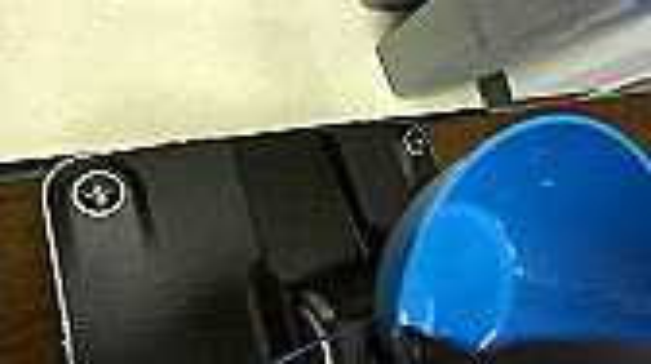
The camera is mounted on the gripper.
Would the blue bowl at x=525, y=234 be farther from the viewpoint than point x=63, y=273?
No

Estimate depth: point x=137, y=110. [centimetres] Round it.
75

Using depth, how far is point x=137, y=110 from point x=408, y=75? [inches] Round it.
28

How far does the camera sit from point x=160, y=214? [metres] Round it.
0.45

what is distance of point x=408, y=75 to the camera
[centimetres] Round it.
100

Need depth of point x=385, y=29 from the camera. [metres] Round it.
1.02

